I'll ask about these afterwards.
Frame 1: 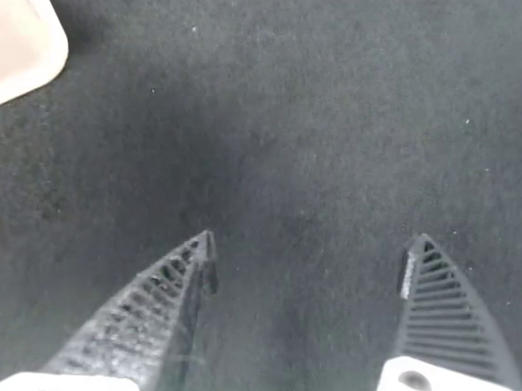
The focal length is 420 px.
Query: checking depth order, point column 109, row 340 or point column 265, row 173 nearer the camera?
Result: Point column 109, row 340
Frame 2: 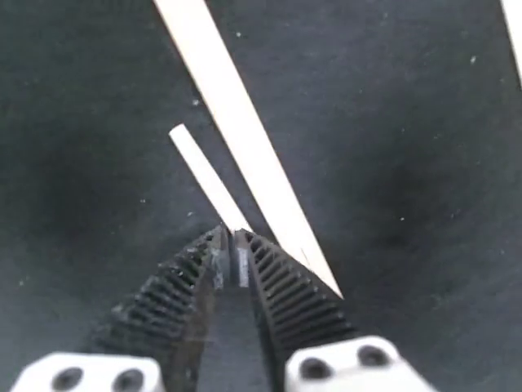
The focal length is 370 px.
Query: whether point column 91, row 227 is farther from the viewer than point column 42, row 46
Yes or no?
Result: Yes
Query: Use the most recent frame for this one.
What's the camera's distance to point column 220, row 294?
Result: ~154 mm
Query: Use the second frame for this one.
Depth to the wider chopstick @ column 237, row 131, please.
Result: ~124 mm
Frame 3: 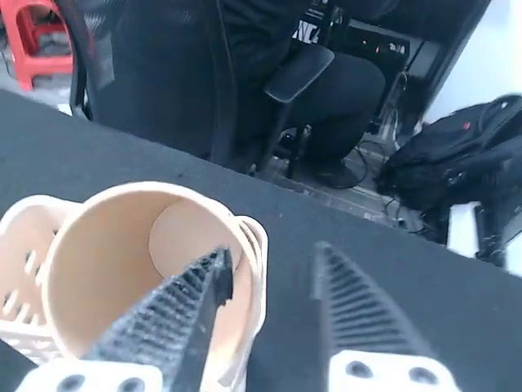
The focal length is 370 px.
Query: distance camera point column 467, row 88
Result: ~1472 mm
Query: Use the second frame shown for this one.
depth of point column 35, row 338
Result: ~161 mm
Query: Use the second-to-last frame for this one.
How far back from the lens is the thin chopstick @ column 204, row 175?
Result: ~131 mm
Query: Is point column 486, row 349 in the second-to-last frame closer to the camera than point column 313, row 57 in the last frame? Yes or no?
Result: Yes
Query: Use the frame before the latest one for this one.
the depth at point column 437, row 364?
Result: ~174 mm
